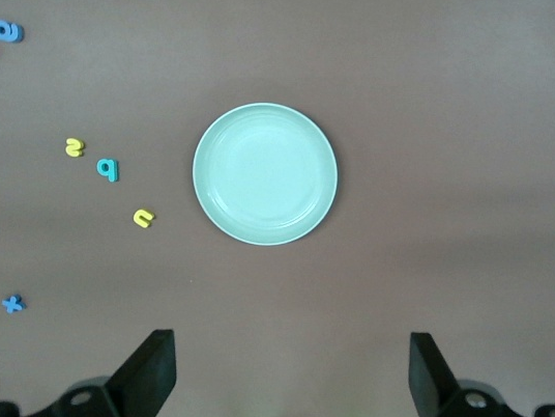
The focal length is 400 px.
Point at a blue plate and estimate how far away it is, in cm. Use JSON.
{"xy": [265, 172], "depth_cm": 57.0}
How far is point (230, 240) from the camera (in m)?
0.598
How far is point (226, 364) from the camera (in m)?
0.646
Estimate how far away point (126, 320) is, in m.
0.628
